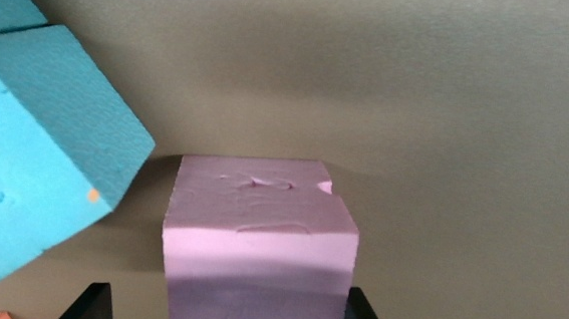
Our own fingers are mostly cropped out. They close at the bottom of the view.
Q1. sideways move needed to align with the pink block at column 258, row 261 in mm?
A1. 13 millimetres right

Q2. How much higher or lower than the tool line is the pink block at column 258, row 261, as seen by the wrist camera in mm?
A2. 33 millimetres up

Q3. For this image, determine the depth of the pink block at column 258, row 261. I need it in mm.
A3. 125 millimetres

